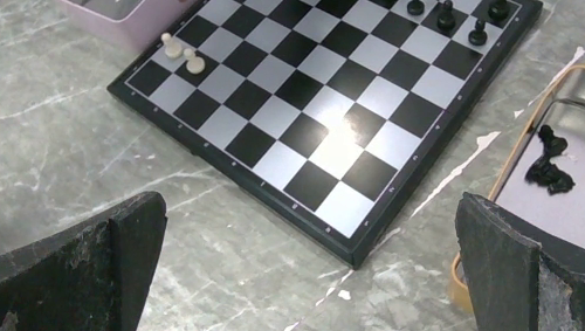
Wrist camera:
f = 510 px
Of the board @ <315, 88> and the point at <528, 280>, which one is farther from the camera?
The board @ <315, 88>
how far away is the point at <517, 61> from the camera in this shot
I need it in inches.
16.5 inches
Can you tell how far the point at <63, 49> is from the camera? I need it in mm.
531 millimetres
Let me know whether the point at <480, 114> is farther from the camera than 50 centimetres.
No
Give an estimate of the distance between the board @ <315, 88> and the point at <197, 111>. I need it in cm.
10.3 centimetres
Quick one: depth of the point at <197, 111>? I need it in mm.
439 millimetres
